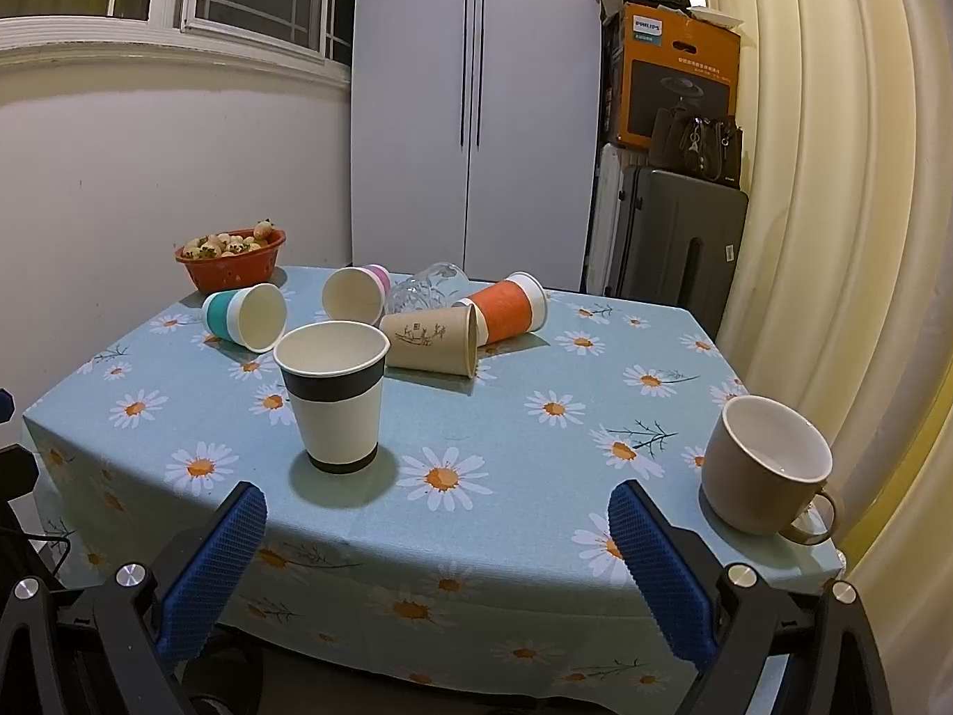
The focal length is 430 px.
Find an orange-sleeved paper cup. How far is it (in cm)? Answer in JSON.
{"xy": [510, 307], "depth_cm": 45.4}
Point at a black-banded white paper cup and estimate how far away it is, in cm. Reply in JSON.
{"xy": [333, 386], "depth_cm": 25.4}
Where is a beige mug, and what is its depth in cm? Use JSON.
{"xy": [754, 439], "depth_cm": 27.5}
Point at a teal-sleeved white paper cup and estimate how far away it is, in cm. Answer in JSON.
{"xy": [248, 317], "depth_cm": 42.1}
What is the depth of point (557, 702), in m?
0.46
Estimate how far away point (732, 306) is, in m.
1.09
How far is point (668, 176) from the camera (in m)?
1.00
